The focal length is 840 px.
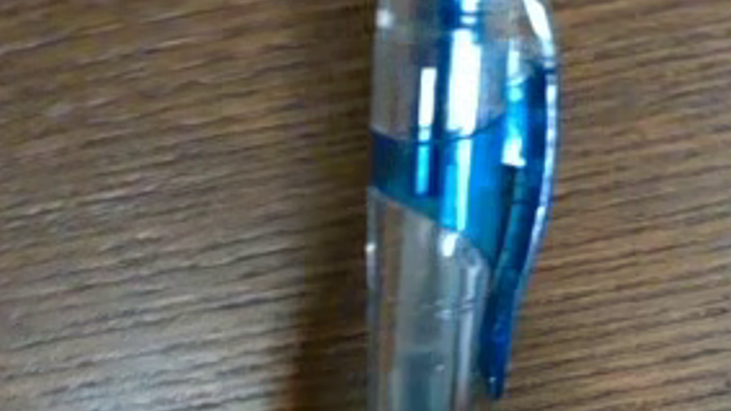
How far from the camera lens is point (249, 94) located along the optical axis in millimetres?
80

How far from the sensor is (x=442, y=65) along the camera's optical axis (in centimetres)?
7.1

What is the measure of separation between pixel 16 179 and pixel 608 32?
0.058 m

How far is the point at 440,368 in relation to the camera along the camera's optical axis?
0.261 feet

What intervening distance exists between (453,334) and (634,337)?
20 millimetres

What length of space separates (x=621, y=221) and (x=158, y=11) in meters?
0.047

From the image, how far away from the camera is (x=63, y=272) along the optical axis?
8.9cm

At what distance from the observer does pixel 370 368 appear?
84 mm

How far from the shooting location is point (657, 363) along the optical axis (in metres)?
0.084

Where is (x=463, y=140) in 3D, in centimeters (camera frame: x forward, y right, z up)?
(7.2, 0.9, 0.5)

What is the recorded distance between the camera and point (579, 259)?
0.081m

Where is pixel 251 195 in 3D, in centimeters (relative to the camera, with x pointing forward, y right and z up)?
(8.4, -1.1, 0.1)

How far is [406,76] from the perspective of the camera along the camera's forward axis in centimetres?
7.2

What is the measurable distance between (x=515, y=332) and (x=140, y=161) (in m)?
0.040

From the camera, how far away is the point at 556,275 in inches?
3.23

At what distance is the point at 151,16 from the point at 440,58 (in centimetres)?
2.7

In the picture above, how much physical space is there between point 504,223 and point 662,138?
0.017 metres

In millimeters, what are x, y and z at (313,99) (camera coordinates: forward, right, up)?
(80, -4, 10)
